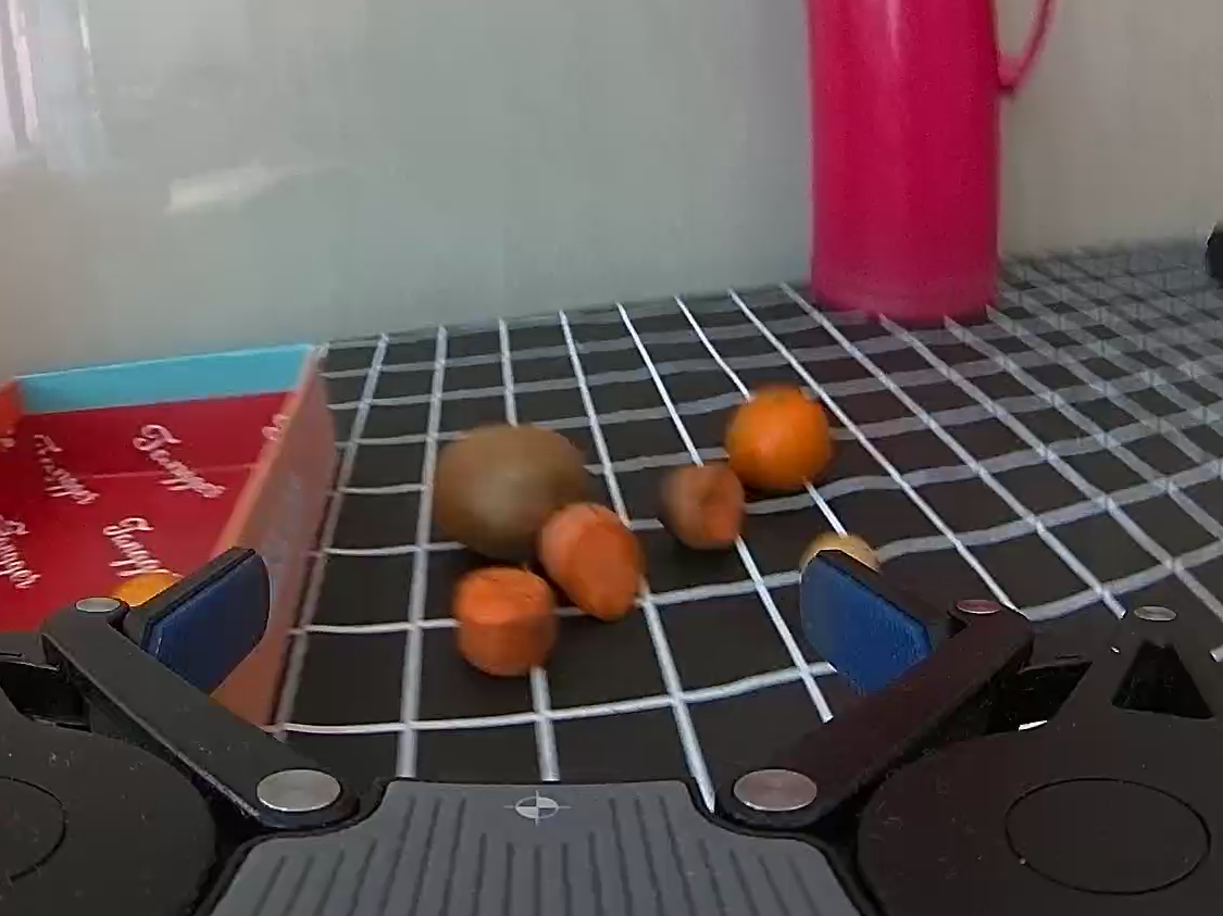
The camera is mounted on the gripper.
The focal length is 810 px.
grip width for the brown kiwi seen at (504, 480) - 5.4 cm
which farther the orange-and-red cardboard box or the brown kiwi seen at (504, 480) - The orange-and-red cardboard box
dist the brown kiwi seen at (504, 480) to the orange-and-red cardboard box seen at (70, 485) - 23.9 cm
